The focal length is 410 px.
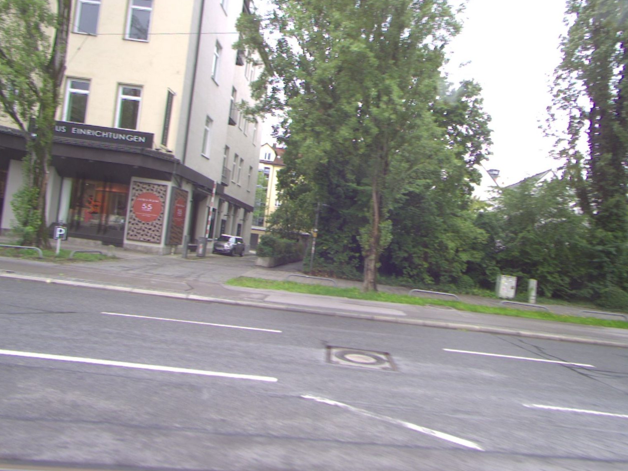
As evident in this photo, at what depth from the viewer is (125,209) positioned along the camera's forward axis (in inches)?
929

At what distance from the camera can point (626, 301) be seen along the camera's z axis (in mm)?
18781

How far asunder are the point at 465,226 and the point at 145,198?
52.1ft

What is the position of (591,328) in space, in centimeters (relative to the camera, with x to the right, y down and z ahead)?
(880, 284, 1232)

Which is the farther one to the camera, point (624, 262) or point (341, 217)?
point (624, 262)

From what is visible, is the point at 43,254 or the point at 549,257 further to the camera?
the point at 549,257

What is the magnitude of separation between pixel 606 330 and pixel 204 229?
21.4 m

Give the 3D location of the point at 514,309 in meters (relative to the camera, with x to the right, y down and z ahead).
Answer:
(7.50, 2.66, 14.82)

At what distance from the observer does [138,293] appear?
10.3m

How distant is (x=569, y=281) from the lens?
19.6 metres

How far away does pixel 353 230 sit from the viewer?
808 inches

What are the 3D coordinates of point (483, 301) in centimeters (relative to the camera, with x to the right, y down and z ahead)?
(741, 278, 1735)

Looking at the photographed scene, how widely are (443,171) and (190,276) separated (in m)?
13.0

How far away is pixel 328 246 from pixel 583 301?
43.6 feet

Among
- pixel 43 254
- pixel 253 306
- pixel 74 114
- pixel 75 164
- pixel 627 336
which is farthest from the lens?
pixel 74 114

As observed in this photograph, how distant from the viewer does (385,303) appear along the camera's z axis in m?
12.7

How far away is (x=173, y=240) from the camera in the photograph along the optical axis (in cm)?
2132

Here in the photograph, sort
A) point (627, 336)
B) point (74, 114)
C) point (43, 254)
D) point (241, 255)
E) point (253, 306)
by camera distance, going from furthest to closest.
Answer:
point (241, 255) → point (74, 114) → point (43, 254) → point (627, 336) → point (253, 306)

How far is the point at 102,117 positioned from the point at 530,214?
22054 mm

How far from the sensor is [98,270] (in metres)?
12.9

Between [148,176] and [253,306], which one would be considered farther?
[148,176]

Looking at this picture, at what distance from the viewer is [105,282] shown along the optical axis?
11.0 meters

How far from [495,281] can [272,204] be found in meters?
61.6
